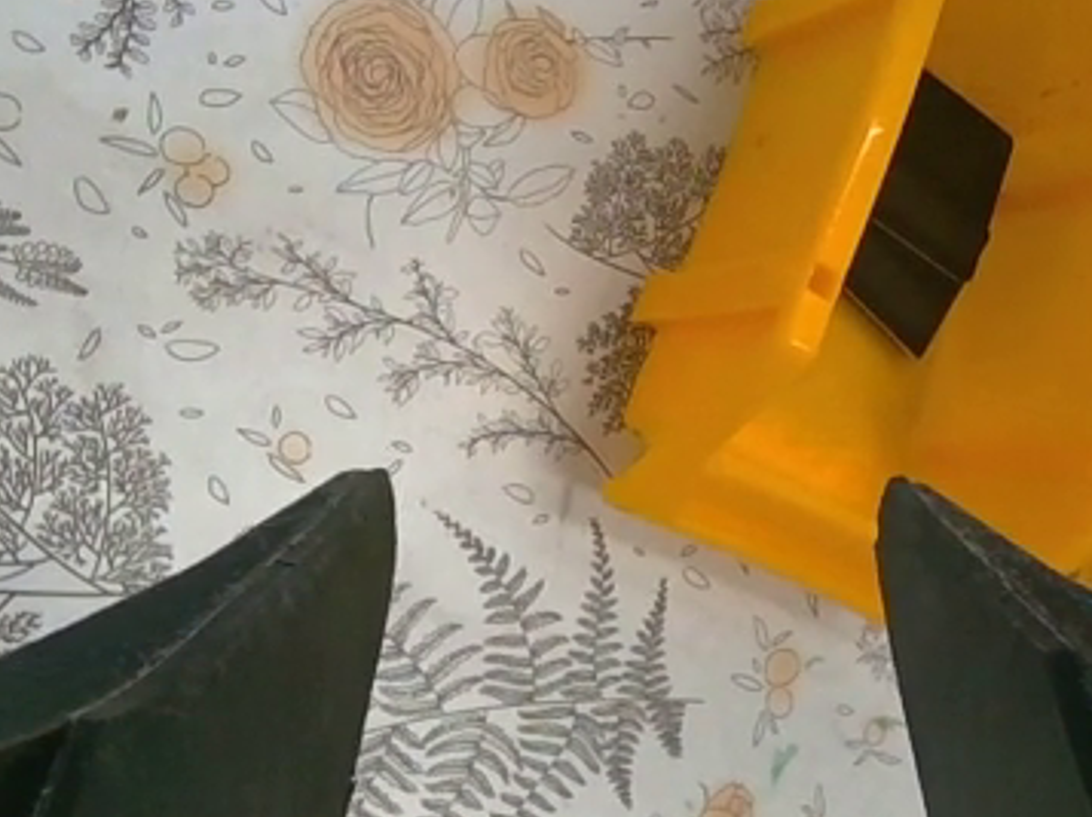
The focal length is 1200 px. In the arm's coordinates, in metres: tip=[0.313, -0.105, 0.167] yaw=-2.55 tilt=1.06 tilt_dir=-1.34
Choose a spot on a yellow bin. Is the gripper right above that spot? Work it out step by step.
Yellow bin: pixel (1069, 56)
Going straight down, the gripper lands at: (286, 480)
Offset right in the picture ≈ 0.203 m
Offset up in the picture ≈ 0.123 m
Picture right, in the arm's axes = (cos(yaw), sin(yaw)) = (cos(-2.55), sin(-2.55)) = (-0.830, -0.558)
Picture up, in the arm's axes = (-sin(yaw), cos(yaw)) = (0.558, -0.830)
Move = offset right × picture right + offset up × picture up = 0.203 × (-0.830, -0.558) + 0.123 × (0.558, -0.830) = (-0.100, -0.215) m
New position = tip + move = (0.313, -0.105) + (-0.100, -0.215) = (0.213, -0.320) m
Length of the move = √((-0.100)² + (-0.215)²) = 0.237 m
Lined up (within 0.02 m)? 0.237 ≥ 0.02, so no
